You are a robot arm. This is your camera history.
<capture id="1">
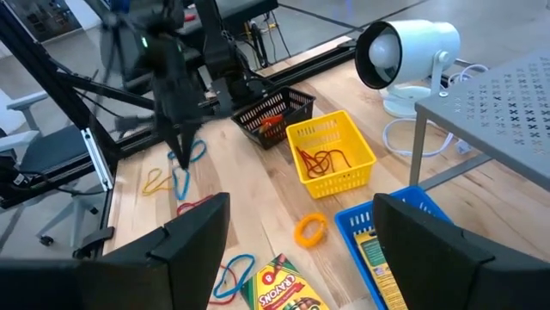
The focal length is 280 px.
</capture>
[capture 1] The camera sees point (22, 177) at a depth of 69.5 cm.
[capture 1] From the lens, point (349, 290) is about 33.3 cm away.
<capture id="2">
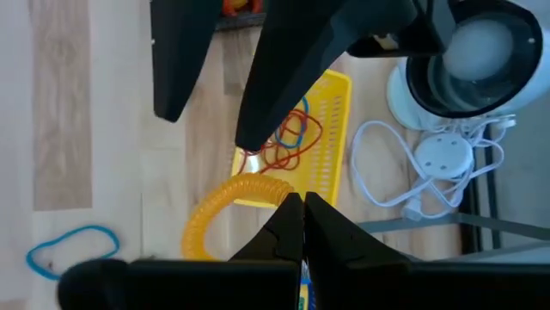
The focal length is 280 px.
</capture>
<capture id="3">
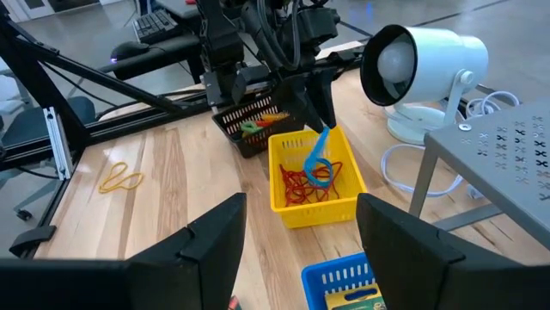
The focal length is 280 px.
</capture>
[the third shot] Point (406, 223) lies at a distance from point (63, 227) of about 53.9 cm.
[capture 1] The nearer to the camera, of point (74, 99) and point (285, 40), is point (74, 99).
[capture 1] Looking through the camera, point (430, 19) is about 298.9 cm away.
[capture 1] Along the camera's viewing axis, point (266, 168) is 54.2 cm out.
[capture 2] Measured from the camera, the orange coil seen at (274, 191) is 12.3 cm away.
